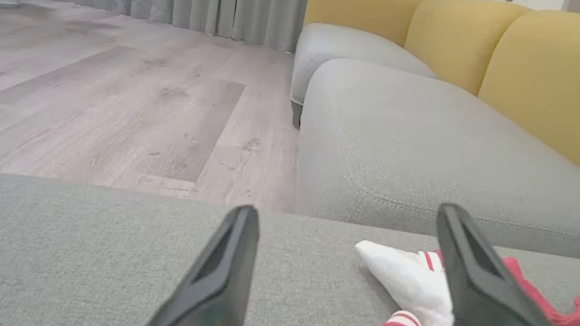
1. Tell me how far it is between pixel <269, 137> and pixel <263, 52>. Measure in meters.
1.732 m
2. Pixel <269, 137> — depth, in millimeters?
1695 mm
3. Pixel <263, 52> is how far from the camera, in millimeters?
3284 mm
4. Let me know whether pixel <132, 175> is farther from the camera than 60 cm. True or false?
true
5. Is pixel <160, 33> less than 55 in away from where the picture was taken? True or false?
false
